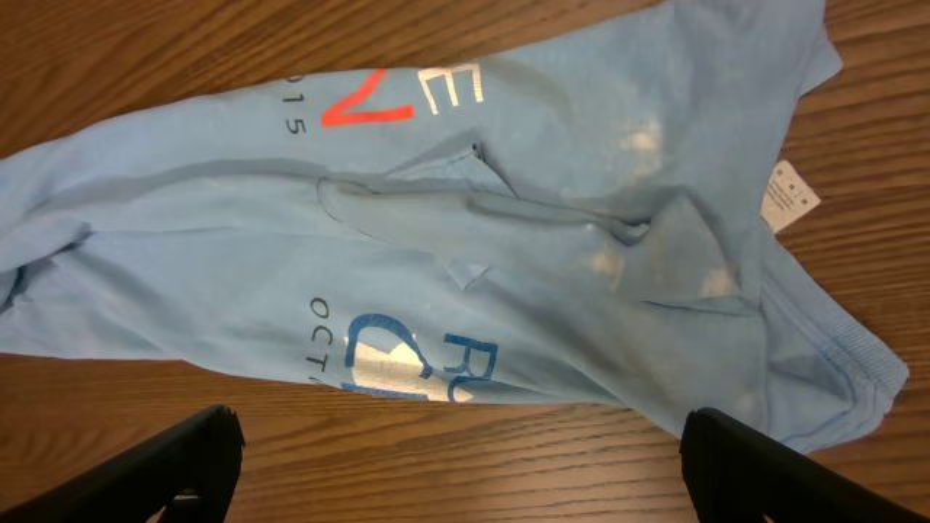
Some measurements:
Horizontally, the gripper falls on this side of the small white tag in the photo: left
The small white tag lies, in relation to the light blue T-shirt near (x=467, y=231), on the right side of it in the image.
